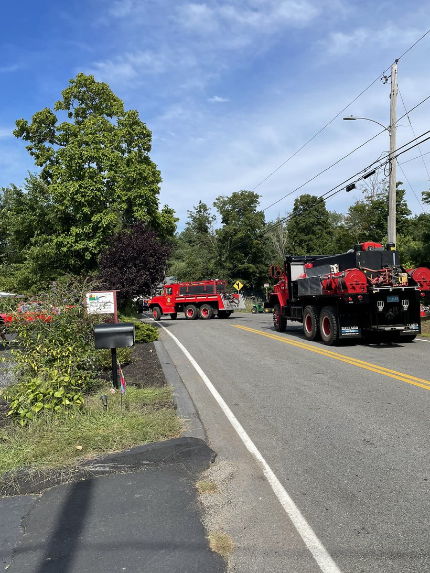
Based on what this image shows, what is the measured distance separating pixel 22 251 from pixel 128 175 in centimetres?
900

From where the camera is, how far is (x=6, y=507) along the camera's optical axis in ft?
13.7

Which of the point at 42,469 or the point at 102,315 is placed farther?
the point at 102,315

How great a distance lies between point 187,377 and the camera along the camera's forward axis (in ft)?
33.2

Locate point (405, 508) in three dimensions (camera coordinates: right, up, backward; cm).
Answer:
(154, -180, -390)

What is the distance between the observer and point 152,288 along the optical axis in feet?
78.5

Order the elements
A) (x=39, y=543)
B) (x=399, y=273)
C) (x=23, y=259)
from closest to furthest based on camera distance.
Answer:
(x=39, y=543) → (x=399, y=273) → (x=23, y=259)

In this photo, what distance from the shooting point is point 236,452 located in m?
5.40

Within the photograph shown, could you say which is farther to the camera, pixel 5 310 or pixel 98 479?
pixel 5 310

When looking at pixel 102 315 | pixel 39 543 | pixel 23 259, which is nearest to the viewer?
pixel 39 543

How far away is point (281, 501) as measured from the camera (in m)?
4.11

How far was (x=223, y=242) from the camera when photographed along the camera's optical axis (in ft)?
211

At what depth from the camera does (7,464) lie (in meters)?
4.86

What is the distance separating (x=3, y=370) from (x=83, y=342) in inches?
51.1

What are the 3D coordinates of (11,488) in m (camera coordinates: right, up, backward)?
(-1.91, -1.90, -4.51)

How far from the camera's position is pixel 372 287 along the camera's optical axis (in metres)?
13.2

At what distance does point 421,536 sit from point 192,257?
6139 centimetres

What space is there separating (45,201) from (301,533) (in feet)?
93.9

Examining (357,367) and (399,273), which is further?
(399,273)

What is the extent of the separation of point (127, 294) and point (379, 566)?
20.7 meters

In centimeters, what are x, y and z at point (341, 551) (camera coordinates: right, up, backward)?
(87, -182, -330)

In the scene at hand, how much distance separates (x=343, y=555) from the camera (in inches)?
128

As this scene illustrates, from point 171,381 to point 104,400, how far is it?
2892mm
